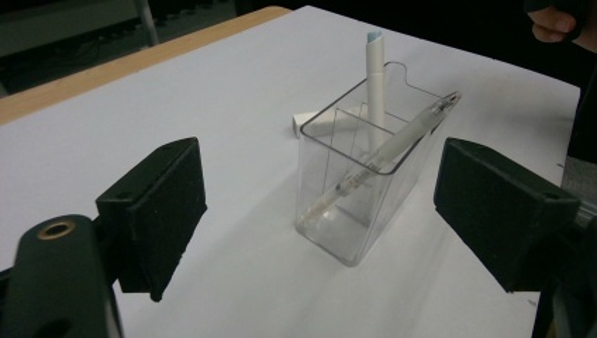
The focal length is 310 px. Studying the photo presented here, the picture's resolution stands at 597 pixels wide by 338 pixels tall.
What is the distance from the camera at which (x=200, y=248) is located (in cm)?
23.7

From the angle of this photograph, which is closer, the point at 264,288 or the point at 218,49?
the point at 264,288

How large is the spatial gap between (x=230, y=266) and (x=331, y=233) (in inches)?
3.13

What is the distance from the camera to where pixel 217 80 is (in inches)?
16.56

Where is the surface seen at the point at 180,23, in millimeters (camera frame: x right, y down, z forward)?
(-869, -1080, 2246)

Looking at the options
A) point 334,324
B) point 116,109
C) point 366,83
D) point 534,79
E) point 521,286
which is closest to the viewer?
point 521,286

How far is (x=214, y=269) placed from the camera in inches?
8.87

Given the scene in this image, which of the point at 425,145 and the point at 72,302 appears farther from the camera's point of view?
the point at 425,145

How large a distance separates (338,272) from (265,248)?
0.059 meters

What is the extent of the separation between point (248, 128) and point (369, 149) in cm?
17.7

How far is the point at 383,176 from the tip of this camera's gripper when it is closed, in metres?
0.067

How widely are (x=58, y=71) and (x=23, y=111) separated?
5.239ft

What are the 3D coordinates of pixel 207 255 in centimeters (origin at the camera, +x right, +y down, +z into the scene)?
(-6.9, 6.6, 23.3)

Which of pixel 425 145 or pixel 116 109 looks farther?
pixel 116 109

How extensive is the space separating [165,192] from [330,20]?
2.001 ft

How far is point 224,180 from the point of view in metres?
0.289

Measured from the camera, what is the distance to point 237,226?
0.832 ft

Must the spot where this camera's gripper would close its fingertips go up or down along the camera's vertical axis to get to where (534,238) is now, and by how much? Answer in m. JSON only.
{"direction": "down", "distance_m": 0.021}

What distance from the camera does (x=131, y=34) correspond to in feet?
6.120

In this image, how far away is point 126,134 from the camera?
33.2 centimetres

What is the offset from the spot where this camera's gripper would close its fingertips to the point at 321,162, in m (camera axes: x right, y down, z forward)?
(0.009, 0.001, 0.075)

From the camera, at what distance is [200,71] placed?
0.438 m

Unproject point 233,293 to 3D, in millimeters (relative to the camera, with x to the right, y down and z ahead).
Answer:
(-46, 87, 213)

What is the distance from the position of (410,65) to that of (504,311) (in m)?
0.373

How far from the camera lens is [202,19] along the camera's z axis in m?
2.319

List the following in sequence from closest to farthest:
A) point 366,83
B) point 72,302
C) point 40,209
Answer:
point 72,302 < point 366,83 < point 40,209

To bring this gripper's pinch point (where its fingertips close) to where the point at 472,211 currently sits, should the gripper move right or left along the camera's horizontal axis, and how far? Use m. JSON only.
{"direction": "right", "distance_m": 0.047}
